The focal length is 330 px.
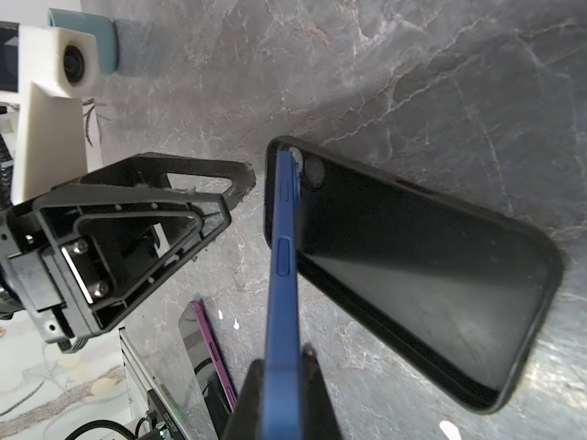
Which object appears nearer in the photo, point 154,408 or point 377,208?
point 377,208

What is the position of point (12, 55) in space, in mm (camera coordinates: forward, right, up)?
(152, -136, 75)

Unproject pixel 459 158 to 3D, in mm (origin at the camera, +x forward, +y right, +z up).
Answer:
(132, 65, 23)

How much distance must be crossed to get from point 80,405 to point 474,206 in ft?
2.867

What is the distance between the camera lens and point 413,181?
14.9 centimetres

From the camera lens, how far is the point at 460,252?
0.458ft

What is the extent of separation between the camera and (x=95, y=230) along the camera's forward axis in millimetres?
160

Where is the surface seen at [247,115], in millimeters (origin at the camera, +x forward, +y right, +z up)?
(236, -33, 71)

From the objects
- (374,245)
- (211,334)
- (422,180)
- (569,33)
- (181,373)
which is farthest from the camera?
(181,373)

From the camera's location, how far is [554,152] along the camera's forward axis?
0.110 metres

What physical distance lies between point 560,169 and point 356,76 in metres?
0.090

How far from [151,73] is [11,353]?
1.977 feet

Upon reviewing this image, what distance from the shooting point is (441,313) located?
152 millimetres

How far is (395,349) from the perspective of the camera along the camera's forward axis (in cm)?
17.0

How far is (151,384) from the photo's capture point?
1.964 ft

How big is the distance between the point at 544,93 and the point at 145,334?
0.624 meters

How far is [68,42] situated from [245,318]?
22.1 centimetres

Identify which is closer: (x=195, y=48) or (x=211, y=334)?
(x=195, y=48)

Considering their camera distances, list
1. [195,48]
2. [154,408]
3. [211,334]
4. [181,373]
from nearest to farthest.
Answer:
1. [195,48]
2. [211,334]
3. [181,373]
4. [154,408]

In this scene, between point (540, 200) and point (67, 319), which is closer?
point (540, 200)

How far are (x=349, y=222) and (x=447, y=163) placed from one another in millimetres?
59

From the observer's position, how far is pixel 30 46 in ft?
0.494

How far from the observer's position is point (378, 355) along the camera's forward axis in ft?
0.608
